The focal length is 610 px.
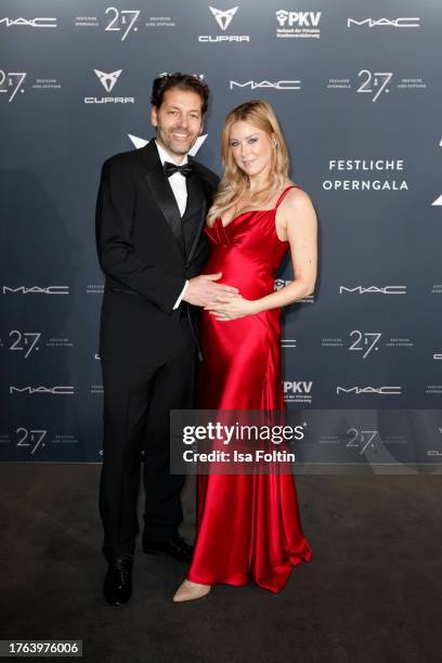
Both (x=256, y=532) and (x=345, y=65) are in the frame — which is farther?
(x=345, y=65)

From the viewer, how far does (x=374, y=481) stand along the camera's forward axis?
11.3 feet

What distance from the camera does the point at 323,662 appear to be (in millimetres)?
2014

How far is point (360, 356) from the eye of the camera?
3564 millimetres

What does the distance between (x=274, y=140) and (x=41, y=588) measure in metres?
1.97

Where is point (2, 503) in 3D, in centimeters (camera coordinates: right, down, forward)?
(-113, 89, 315)

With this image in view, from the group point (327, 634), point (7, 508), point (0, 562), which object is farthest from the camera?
point (7, 508)

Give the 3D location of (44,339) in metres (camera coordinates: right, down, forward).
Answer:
(-1.03, 0.05, 3.55)

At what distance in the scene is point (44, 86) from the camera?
3.28 metres

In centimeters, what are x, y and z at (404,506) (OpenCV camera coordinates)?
(96, 91, 315)

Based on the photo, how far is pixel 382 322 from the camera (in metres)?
3.53

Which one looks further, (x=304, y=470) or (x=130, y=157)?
(x=304, y=470)

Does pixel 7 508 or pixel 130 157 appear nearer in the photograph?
pixel 130 157

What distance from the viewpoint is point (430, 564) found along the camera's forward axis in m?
2.59

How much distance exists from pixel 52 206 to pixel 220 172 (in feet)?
3.14

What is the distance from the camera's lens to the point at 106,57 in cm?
325

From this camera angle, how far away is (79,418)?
365 centimetres

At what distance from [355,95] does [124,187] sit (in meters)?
1.66

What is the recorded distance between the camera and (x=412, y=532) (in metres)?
2.88

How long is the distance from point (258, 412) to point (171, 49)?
2.05 metres

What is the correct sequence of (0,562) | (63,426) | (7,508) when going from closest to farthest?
(0,562) → (7,508) → (63,426)

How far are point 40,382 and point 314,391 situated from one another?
163cm

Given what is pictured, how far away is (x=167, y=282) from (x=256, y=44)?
1.71m
